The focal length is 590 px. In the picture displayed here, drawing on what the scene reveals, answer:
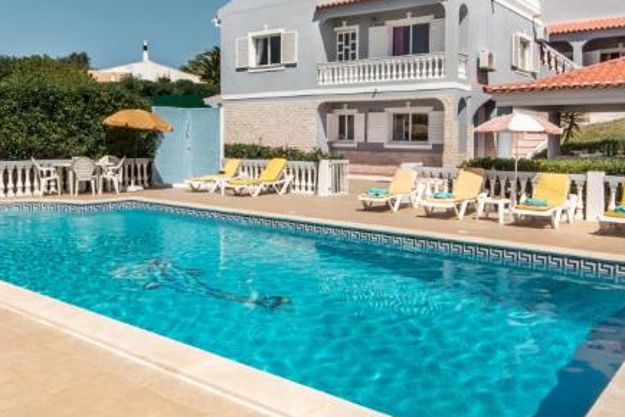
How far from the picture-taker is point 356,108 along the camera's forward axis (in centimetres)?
2280

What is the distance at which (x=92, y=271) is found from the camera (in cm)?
979

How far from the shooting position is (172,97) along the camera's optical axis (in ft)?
75.9

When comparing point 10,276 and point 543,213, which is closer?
point 10,276

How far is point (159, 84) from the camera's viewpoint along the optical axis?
1010 inches

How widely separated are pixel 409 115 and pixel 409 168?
7585 millimetres

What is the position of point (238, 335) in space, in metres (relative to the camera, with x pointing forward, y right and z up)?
(6.99, -0.88, -1.47)

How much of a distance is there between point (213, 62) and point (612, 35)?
22.4 meters

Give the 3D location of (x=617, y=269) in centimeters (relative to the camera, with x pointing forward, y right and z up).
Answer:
(912, 465, -90)

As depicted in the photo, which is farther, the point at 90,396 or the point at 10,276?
the point at 10,276

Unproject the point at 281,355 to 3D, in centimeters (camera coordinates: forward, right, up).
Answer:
(640, -34, -156)

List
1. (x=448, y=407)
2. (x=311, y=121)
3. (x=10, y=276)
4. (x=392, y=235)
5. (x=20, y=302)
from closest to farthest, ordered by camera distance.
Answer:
(x=448, y=407)
(x=20, y=302)
(x=10, y=276)
(x=392, y=235)
(x=311, y=121)

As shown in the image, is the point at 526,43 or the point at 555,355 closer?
the point at 555,355

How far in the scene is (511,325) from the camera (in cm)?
725

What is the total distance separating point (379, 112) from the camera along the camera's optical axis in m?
23.1

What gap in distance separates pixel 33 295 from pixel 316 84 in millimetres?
16779

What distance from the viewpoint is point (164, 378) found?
4.51 m

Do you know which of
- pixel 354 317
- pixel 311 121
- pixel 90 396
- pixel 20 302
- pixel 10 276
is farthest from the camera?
pixel 311 121

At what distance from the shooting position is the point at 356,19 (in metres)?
21.6

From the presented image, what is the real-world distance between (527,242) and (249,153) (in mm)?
12064

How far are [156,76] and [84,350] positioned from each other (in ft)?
161

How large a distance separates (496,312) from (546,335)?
0.87 m

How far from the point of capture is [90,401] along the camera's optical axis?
4.09 m
